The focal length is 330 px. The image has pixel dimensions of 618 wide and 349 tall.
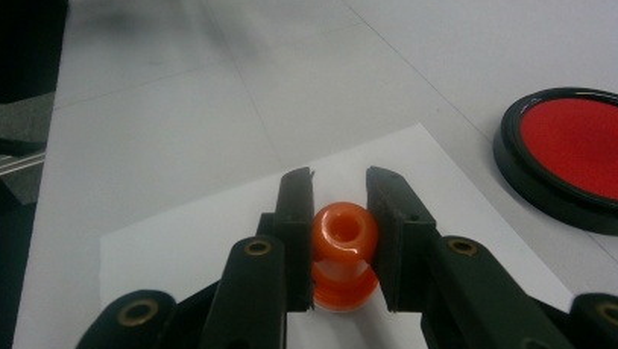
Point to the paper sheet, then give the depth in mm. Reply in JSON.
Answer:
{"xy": [187, 238], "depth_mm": 131}

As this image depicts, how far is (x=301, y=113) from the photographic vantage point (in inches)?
6.75

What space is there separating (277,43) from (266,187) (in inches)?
4.48

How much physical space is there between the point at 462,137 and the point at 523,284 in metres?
0.069

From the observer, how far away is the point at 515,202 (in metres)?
0.129

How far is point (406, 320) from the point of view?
0.106 metres

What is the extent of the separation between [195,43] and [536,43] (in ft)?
0.694

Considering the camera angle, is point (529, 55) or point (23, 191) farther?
point (23, 191)

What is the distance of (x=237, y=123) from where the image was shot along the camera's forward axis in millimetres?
170

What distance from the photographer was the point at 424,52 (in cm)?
19.6

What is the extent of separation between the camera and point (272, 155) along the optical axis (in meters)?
0.155

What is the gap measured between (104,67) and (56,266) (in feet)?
0.447

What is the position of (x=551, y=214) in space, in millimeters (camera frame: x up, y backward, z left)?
(-15, -122, -91)

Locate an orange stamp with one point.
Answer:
[342, 246]

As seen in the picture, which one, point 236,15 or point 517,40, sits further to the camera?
point 236,15

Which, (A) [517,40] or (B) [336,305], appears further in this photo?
(A) [517,40]

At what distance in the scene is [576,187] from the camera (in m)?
0.116

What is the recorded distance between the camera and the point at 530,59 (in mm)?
183

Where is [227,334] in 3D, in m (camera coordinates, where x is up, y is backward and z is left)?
(-0.023, -0.048, 0.012)
